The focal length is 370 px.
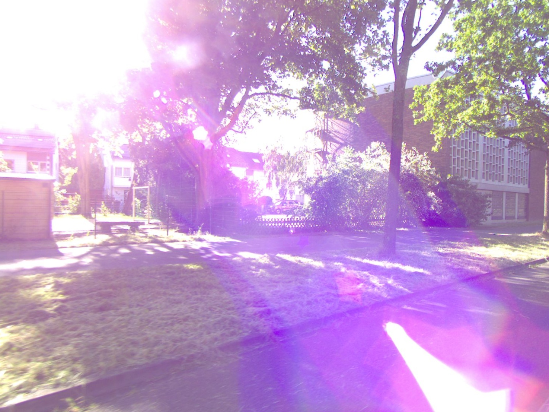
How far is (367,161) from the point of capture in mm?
20586

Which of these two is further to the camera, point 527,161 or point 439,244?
point 527,161

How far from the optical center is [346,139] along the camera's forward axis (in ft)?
104

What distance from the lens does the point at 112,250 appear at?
954 cm

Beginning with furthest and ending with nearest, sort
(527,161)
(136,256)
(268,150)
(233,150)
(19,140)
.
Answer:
(233,150) > (268,150) > (19,140) > (527,161) > (136,256)

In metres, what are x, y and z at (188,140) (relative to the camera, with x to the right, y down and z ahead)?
(-5.37, -3.90, 22.87)

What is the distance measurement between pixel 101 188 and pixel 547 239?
50983 millimetres

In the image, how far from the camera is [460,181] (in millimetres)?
24716

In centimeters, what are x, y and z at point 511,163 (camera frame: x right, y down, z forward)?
(2047, -355, 3206)

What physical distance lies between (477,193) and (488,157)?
6.96 metres

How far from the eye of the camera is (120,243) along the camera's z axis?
11.0 m

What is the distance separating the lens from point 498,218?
101 feet

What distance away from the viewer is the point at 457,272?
7885 mm

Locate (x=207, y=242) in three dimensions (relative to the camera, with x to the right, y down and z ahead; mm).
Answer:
(-2138, 1107, 11726)

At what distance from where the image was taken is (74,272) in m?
6.43

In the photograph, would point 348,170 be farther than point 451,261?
Yes

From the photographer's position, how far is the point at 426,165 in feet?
73.0

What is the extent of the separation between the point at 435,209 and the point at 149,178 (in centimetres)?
2189

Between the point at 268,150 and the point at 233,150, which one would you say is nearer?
the point at 268,150

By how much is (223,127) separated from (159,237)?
709 cm

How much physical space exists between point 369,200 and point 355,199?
265cm

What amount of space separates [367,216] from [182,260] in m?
14.1

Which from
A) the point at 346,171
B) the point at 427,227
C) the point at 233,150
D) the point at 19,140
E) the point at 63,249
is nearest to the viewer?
the point at 63,249
